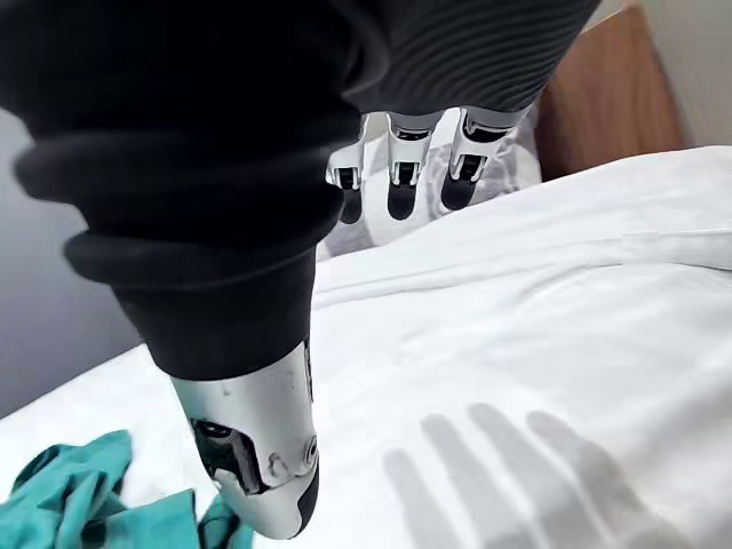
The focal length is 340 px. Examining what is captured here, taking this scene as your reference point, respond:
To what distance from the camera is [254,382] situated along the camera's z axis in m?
0.060

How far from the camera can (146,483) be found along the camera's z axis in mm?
287

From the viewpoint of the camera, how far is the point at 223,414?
61mm

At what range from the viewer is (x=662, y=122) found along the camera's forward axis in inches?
22.87

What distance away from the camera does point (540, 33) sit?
0.228ft

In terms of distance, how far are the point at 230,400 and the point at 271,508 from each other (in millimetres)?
29

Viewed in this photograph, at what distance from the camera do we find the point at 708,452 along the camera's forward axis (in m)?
0.128

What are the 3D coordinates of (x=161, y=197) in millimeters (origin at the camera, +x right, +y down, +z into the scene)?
(-26, -12, 45)

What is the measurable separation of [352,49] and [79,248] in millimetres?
50

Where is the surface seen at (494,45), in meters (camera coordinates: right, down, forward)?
(0.028, -0.049, 0.070)

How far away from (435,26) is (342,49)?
2.5 centimetres

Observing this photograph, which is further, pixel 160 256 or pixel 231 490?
pixel 231 490

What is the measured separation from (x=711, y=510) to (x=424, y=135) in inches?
6.55

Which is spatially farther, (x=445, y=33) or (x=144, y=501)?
(x=144, y=501)

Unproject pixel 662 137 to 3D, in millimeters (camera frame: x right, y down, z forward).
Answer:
(526, -257, 589)

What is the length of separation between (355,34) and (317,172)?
21 millimetres

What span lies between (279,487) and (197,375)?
0.102ft

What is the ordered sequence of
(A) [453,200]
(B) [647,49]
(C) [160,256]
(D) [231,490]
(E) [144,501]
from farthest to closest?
(B) [647,49], (E) [144,501], (A) [453,200], (D) [231,490], (C) [160,256]

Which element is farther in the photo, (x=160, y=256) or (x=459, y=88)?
(x=459, y=88)

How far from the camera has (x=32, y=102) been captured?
41 mm

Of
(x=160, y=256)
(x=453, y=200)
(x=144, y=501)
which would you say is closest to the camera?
(x=160, y=256)

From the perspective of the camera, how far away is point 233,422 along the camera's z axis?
6.1cm

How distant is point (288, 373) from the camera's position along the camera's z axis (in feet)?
0.211
